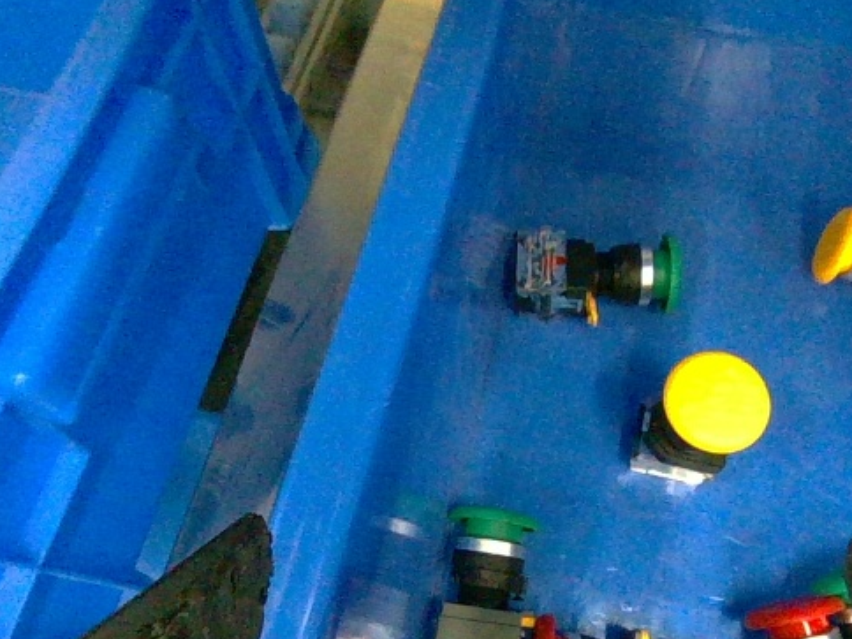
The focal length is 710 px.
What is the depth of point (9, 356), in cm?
17.1
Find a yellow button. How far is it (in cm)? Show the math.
Pixel: (713, 395)
Edges: (664, 403), (770, 403)
Apparent size = 770 - 664 = 106 px
Actual size ≈ 3.4 cm
Distance from the camera = focal length · actual size / apparent size = 710 · 3.4 / 106 = 22.8 cm
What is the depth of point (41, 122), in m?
0.18
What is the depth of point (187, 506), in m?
0.28
